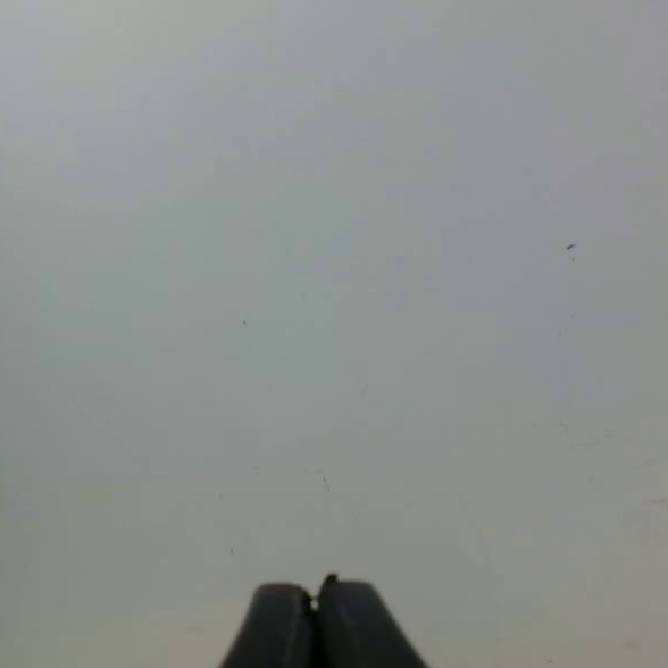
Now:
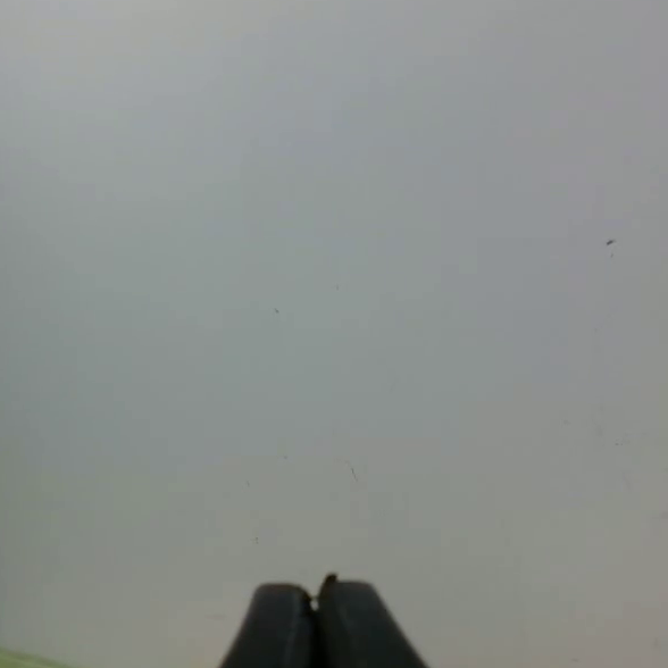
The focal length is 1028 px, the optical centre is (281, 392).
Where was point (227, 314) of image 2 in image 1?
[196, 326]
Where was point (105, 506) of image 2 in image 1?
[78, 522]
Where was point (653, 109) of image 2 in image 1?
[610, 114]
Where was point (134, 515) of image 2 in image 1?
[108, 530]
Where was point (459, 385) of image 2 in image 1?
[428, 391]
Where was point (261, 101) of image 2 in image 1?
[223, 113]
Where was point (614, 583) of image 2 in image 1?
[586, 584]
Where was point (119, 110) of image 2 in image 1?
[82, 125]
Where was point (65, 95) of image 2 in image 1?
[27, 111]
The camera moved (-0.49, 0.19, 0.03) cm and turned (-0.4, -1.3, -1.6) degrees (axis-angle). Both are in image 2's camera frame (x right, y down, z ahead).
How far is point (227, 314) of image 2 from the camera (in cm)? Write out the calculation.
Same point in image 1: (196, 326)
Lens distortion: small
Without the rotation = (196, 326) rotated by (0.4, 1.3, 1.6) degrees = (221, 317)
Disparity in x = 221 - 227 = -6 px, too small to triangulate
Estimated depth ≈ 84.8 cm
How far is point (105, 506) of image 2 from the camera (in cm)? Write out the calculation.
Same point in image 1: (78, 522)
Lens distortion: small
Without the rotation = (78, 522) rotated by (0.4, 1.3, 1.6) degrees = (99, 509)
Disparity in x = 99 - 105 = -6 px, too small to triangulate
Estimated depth ≈ 98.8 cm
